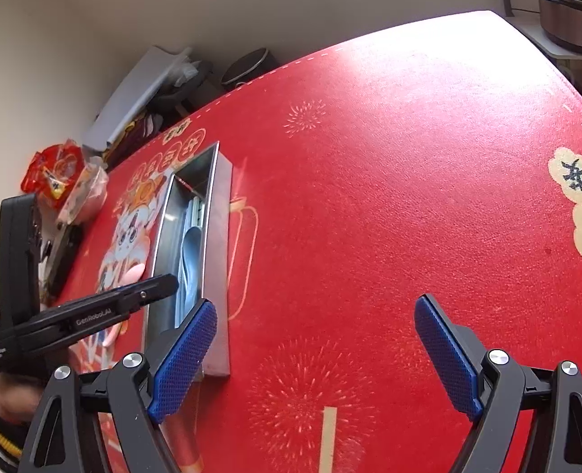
camera to the spot at pixel 456,380 distance pls
A: 0.070 metres
B: 0.023 metres
C: 0.040 metres
D: 0.121 metres

A

Is the spot at pixel 491,297 or is the spot at pixel 357,135 the farther one from the camera?
A: the spot at pixel 357,135
B: the spot at pixel 491,297

A

Would you say the spot at pixel 485,262 sits under 0.073 metres away from the camera?
A: No
B: Yes

A

